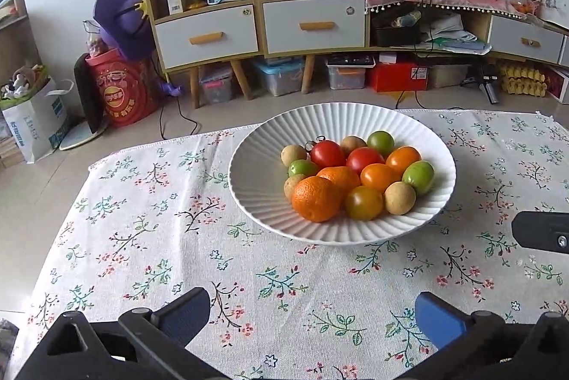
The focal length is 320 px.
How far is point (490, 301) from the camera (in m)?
0.225
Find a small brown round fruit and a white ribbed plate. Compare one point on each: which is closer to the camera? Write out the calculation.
Small brown round fruit: at (399, 197), depth ≈ 24.3 cm
White ribbed plate: at (258, 175), depth ≈ 29.9 cm
Depths: 24.3 < 29.9
Closer to the camera: small brown round fruit
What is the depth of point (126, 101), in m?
1.096
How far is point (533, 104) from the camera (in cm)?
118.8
